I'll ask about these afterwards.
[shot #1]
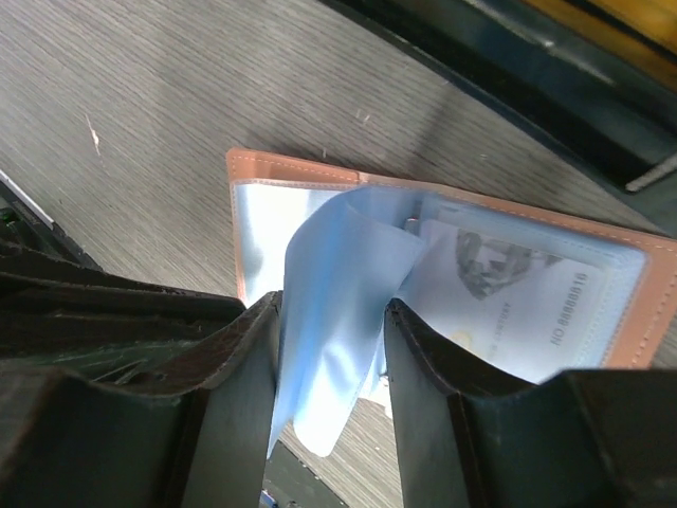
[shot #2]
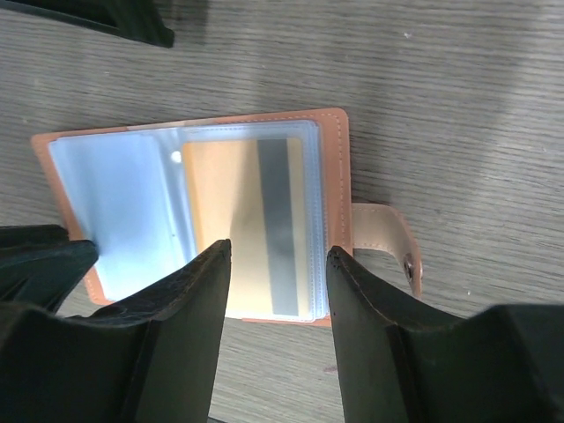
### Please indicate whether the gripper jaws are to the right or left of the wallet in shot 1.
Left.

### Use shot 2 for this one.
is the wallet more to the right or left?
Left.

